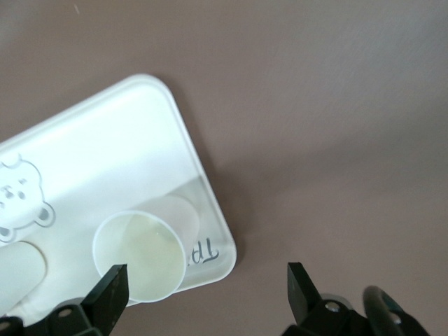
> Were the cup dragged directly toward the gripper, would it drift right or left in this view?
right
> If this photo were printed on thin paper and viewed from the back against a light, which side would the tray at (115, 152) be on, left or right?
right
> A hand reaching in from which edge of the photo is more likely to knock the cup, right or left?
left
